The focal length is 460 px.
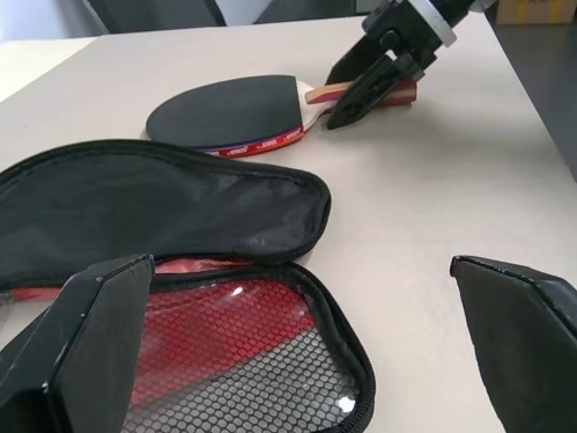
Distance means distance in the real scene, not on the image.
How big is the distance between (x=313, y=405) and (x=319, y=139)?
0.251 metres

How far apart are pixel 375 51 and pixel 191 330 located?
0.280m

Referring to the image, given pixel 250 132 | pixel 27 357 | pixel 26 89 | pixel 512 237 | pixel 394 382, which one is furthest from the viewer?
pixel 26 89

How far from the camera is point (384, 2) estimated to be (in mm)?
368

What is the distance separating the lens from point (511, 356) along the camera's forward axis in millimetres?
81

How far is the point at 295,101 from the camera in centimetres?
43.0

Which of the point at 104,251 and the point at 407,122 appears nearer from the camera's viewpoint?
the point at 104,251

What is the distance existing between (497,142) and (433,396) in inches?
9.17

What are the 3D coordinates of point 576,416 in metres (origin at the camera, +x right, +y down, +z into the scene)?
(0.041, 0.028, 0.065)

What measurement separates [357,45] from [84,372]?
15.33 inches

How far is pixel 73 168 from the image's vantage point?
37.7 centimetres

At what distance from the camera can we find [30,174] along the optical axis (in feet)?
1.218

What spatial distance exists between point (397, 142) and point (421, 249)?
0.419ft

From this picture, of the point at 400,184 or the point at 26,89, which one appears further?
the point at 26,89

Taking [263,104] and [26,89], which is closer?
[263,104]

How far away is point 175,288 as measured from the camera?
0.250m

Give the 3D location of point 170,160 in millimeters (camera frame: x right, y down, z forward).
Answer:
(-98, -46, 377)

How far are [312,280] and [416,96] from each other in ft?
0.806

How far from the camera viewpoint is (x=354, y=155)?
0.369 metres

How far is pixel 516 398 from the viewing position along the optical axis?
0.259 feet

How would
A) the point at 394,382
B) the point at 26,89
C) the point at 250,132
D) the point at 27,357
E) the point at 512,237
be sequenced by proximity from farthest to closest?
the point at 26,89 > the point at 250,132 > the point at 512,237 > the point at 394,382 > the point at 27,357

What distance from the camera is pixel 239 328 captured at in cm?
23.3

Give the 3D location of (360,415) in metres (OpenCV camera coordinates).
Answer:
(0.029, 0.082, 0.185)
